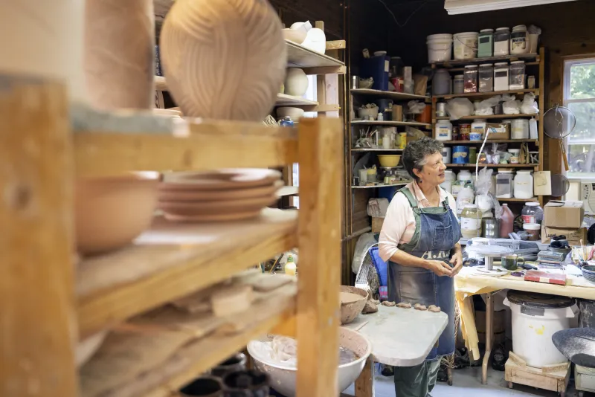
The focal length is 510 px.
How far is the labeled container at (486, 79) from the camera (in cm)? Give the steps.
Opposite edges: (486, 63), (486, 92)
True span: about 31.0 cm
Apparent span = 92 - 63 = 29 px
Distance from the camera = focal length * true span / apparent span = 510 * 31.0 / 29 = 545.2 cm
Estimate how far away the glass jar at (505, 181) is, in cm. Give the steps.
Opposite edges: (505, 169), (504, 198)
True span: about 31.7 cm
Apparent span = sqrt((505 - 504)^2 + (198 - 169)^2) = 29 px
Distance from the camera = focal length * true span / apparent span = 510 * 31.7 / 29 = 557.5 cm
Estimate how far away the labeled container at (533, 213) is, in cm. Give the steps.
Opposite edges: (531, 201), (531, 222)
True span: about 21.2 cm
Apparent span = 222 - 201 = 21 px
Distance from the camera = focal length * true span / apparent span = 510 * 21.2 / 21 = 514.9 cm
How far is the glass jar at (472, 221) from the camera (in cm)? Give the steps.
Opposite edges: (470, 203), (470, 238)
True span: about 35.6 cm
Apparent span = 238 - 203 = 35 px
Distance from the camera = focal length * true span / apparent span = 510 * 35.6 / 35 = 518.7 cm
